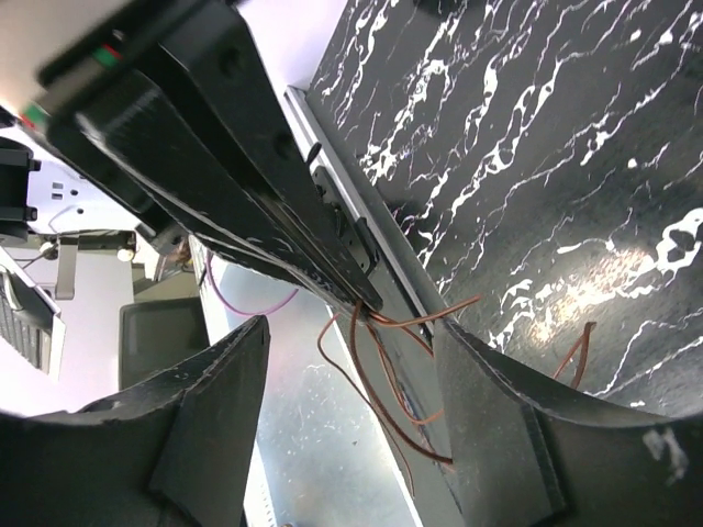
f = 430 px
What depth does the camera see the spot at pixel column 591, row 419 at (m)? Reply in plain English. From where the picture was taken, the spot at pixel column 591, row 419 is about 0.060m away.
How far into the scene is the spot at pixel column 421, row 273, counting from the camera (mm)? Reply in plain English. Along the camera's viewing axis, the spot at pixel column 421, row 273 is 457mm out.
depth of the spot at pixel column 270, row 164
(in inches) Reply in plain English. Measured from the camera, the spot at pixel column 270, row 164 is 5.6in away.
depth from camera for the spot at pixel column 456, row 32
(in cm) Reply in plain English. The distance from the camera to the spot at pixel column 456, row 32 is 43.4cm.
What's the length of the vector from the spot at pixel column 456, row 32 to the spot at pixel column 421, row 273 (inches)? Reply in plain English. The real-world distance between the spot at pixel column 456, row 32 and the spot at pixel column 421, row 273 is approximately 9.8in.
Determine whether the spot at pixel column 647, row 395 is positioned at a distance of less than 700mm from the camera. yes
